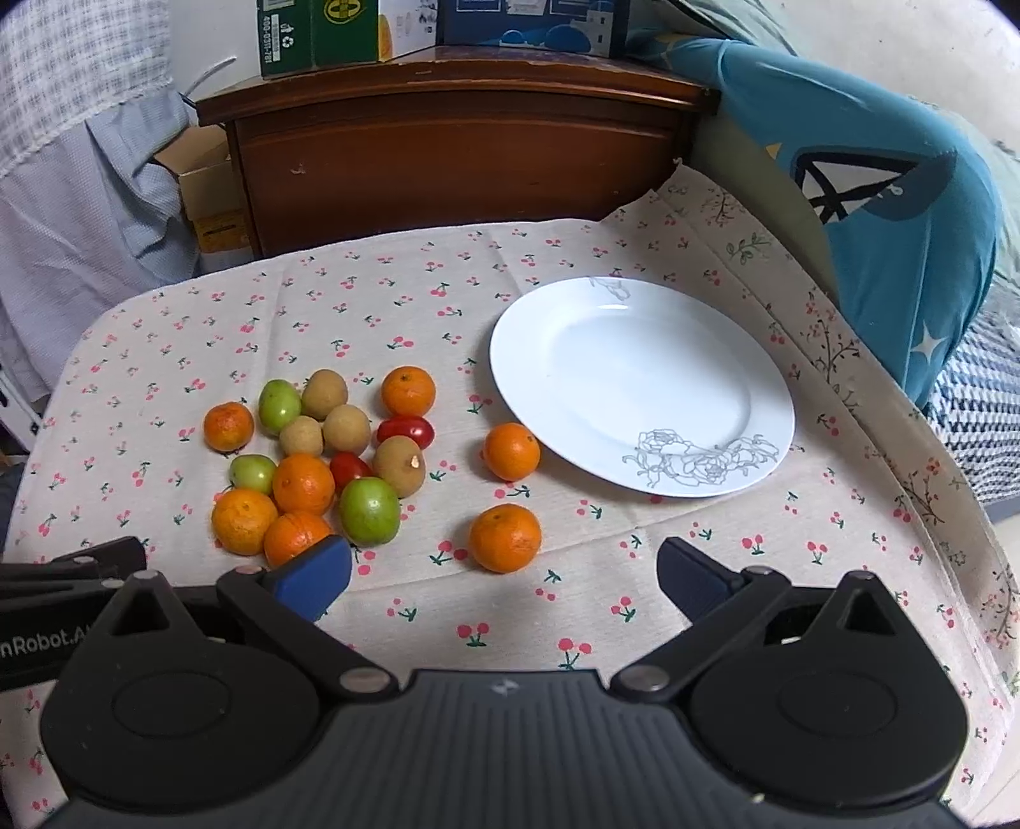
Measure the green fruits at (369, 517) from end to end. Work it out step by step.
True size ≈ 3.3 cm
Endpoints: (369, 477), (369, 547)
Size in the image = 547 - 477 = 70 px
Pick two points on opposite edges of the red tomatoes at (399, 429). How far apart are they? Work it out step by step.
True size ≈ 3.1 cm
Endpoints: (378, 427), (434, 434)
Size in the image = sqrt((434 - 378)^2 + (434 - 427)^2) = 56 px
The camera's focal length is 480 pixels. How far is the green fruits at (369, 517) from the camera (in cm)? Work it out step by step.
Distance = focal length * true size / size in the image = 480 * 3.3 / 70 = 22.6 cm
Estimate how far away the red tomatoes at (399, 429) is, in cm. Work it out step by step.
Distance = focal length * true size / size in the image = 480 * 3.1 / 56 = 26.6 cm
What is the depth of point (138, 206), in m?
0.435
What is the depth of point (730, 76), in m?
0.304
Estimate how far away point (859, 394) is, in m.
0.242
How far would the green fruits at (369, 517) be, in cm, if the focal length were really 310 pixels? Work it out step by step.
Distance = focal length * true size / size in the image = 310 * 3.3 / 70 = 14.6 cm
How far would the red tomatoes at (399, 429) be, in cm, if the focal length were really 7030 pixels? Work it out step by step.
Distance = focal length * true size / size in the image = 7030 * 3.1 / 56 = 389.2 cm
